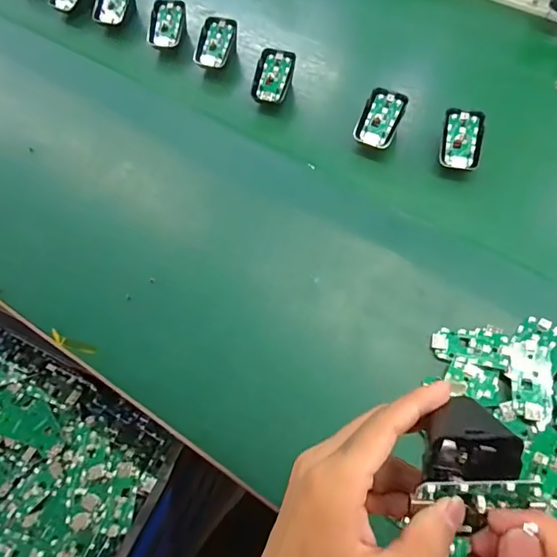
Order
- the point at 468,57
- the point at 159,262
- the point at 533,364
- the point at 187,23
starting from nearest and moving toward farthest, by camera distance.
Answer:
the point at 533,364 → the point at 159,262 → the point at 187,23 → the point at 468,57

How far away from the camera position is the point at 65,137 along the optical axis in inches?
21.50

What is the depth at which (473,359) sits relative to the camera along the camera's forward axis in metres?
0.391

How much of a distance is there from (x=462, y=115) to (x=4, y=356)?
0.592m

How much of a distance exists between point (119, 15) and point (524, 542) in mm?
729

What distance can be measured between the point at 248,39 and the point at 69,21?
0.264 metres

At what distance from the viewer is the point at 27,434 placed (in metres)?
0.522

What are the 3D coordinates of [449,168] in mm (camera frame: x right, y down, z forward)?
(190, -123, 491)

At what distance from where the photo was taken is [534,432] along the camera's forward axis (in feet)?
1.197

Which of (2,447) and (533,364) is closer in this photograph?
(533,364)

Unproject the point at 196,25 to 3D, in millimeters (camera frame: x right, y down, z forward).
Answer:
(-114, -354, 620)

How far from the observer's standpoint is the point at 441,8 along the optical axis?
0.694m

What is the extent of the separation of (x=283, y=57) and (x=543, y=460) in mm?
495

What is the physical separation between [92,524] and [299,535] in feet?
1.136

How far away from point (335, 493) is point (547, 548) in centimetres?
8.9

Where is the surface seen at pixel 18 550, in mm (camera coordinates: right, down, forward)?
(-262, 274, 484)

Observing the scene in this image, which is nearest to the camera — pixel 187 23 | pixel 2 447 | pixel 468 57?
pixel 2 447

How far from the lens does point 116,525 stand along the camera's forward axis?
46.5 cm

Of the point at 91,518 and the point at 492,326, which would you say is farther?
the point at 91,518

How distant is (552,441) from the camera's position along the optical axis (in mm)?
357

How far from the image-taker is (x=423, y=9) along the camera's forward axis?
27.81 inches

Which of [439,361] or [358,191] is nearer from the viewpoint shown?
[439,361]

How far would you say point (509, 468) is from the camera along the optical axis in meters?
0.218
